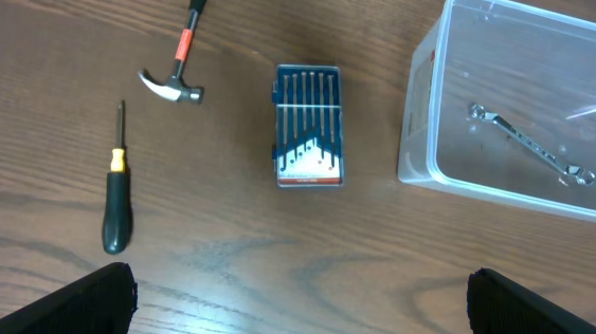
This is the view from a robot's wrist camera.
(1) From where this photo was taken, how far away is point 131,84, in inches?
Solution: about 14.0 inches
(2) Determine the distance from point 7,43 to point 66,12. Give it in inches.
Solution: about 2.5 inches
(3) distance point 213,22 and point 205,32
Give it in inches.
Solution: about 0.6 inches
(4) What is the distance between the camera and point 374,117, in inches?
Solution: about 15.1 inches
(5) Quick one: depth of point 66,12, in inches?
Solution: about 14.2 inches
